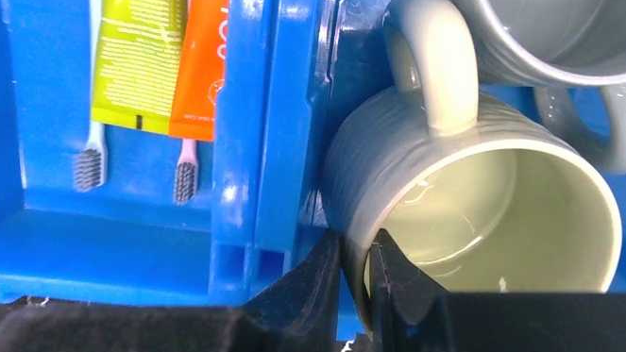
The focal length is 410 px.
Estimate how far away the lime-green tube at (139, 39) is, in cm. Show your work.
Real span ~ 3.5 cm
Edges: (99, 36), (181, 43)
Apparent span = sqrt((181 - 99)**2 + (43 - 36)**2) = 82 px
Depth = focal length * real span / apparent span = 410 * 3.5 / 82 = 17.5 cm
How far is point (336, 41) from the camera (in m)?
0.195
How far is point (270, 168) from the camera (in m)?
0.104
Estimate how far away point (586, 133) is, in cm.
17.2
